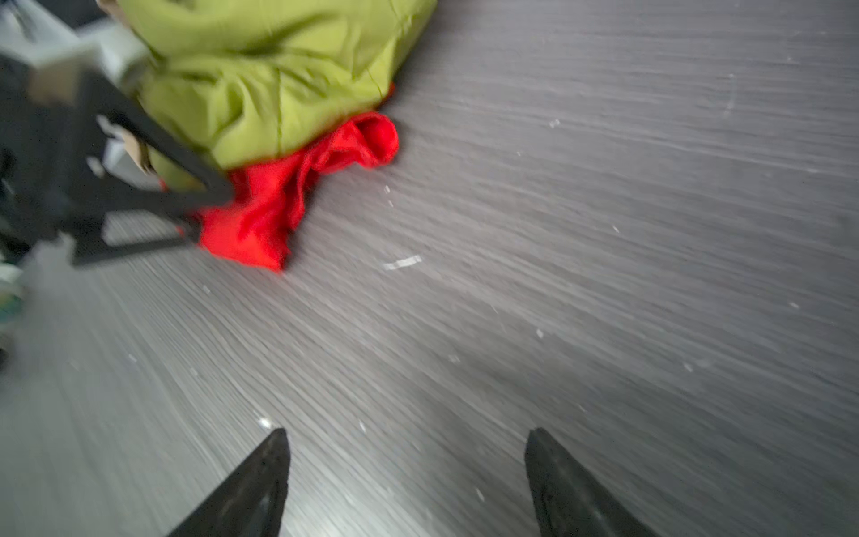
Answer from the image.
Q: Nudging the green cloth seen at (261, 73) so it sits further from the image's vertical centre line means moving it which way, right or left?
A: left
Q: Which side of the green cloth seen at (261, 73) do I nudge, left or right, so it ends up closer to the middle of the image?
A: left
Q: Suppose the picture is shown in a mirror. Does the red cloth seen at (248, 228) then appear on the left?
A: no
